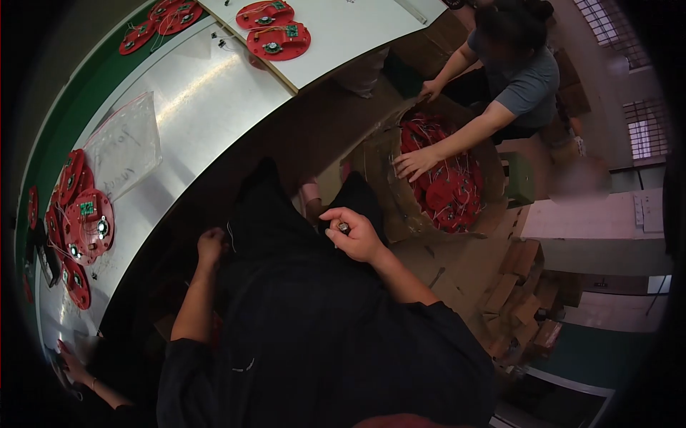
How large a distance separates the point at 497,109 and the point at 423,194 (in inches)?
17.33

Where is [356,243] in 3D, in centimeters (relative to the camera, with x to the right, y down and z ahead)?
(1.8, 6.5, 35.5)

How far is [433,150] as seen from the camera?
630mm

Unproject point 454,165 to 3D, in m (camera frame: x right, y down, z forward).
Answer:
(0.491, -0.170, 0.889)

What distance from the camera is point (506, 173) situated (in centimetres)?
106.5

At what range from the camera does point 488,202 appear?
98.2cm

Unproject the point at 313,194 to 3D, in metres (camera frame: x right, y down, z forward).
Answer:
(-0.149, -0.045, 1.030)

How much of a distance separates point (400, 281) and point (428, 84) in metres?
0.770

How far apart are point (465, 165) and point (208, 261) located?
1101mm

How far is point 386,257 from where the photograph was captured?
378 millimetres

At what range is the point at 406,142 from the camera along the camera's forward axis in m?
0.819

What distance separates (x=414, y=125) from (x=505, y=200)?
612 millimetres

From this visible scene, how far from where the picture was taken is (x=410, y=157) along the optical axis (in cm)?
66.1

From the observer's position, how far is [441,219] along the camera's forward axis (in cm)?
86.4

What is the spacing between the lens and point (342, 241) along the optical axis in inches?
14.07

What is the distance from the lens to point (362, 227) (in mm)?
361

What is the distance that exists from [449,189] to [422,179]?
123mm

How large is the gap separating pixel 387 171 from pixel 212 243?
1.924 ft
